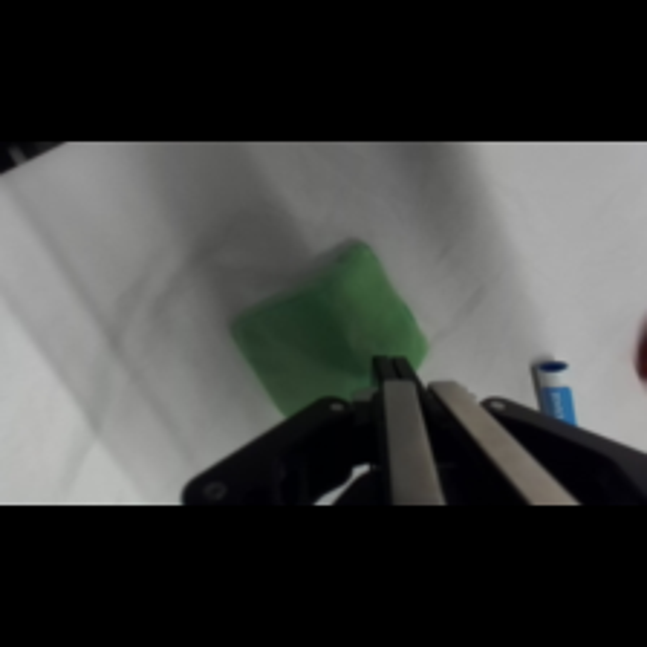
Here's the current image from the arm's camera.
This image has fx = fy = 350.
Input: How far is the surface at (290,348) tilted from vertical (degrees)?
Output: 74 deg
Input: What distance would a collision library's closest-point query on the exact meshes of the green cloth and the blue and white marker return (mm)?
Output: 80 mm
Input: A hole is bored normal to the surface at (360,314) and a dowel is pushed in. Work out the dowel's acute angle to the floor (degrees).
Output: 73 deg
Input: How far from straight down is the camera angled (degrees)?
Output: 10 deg
